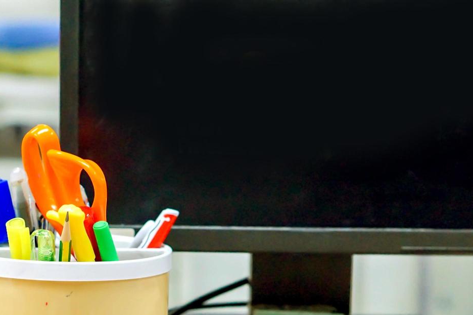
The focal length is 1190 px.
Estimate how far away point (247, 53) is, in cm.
106.8
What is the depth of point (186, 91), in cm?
107.0
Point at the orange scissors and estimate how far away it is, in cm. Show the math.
Position in the image: (60, 175)
Edge pixels: (24, 136), (103, 220)
Apparent span = √((103 - 24)² + (220 - 136)²) = 115 px
Real span ≈ 9.2 cm
Depth = focal length · real span / apparent span = 1190 · 9.2 / 115 = 95.2 cm
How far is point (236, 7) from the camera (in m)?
1.064
